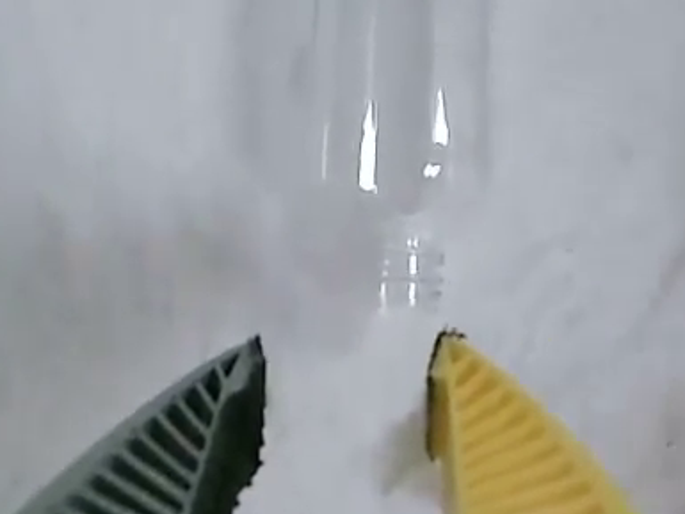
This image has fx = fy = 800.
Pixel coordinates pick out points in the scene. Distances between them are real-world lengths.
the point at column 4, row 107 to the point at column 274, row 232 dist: 0.07 m
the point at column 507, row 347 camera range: 0.19 m
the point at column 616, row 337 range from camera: 0.20 m
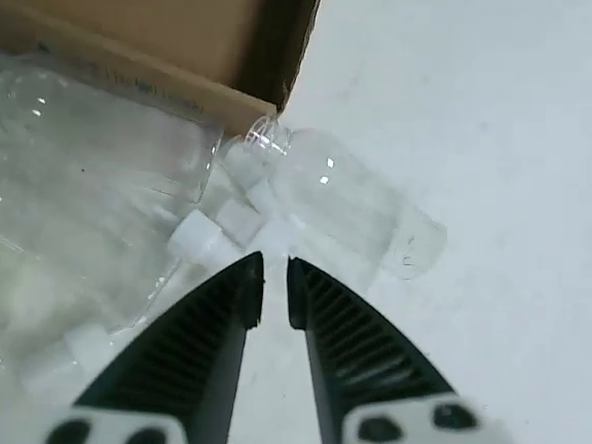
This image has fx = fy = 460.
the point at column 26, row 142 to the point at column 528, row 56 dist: 0.32 m
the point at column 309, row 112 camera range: 0.28 m
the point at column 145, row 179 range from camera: 0.25 m
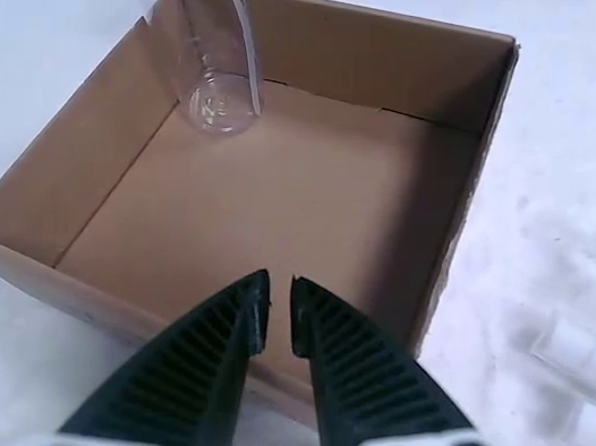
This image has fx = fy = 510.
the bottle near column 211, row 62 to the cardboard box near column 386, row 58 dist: 0.09 m
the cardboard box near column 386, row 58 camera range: 0.24 m
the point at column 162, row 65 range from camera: 0.26 m
